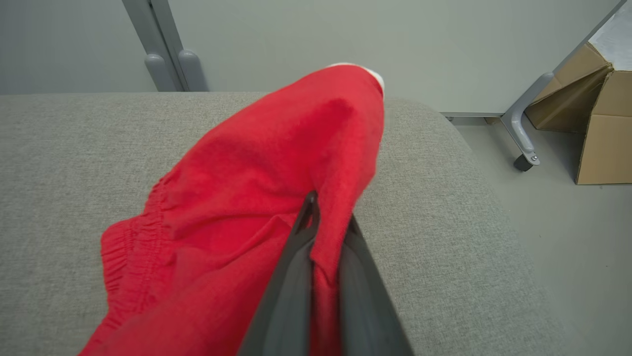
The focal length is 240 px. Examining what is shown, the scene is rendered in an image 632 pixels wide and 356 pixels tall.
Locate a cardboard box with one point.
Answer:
(603,123)

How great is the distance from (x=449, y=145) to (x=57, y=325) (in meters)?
0.32

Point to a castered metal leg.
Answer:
(523, 134)

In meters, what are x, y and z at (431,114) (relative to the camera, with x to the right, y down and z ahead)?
(0.128, -0.068, 0.267)

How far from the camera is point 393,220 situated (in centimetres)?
18.6

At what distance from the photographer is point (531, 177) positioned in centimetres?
58.2

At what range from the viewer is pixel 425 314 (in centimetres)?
15.5

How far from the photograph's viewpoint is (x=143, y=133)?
190 millimetres

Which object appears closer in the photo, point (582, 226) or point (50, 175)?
point (50, 175)

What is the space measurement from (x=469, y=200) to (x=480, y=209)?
0.01 m

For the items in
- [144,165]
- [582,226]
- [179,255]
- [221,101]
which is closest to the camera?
[179,255]

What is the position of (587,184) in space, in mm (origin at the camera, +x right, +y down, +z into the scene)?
(660, 19, 561)

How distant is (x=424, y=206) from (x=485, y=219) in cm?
5.2

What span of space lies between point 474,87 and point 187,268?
0.66 meters

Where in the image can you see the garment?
[276, 163]

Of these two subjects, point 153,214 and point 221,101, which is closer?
point 153,214

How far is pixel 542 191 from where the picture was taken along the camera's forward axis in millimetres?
558

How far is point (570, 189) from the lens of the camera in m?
0.56

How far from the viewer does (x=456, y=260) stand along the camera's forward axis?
178mm

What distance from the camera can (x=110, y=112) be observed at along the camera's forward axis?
0.658 feet
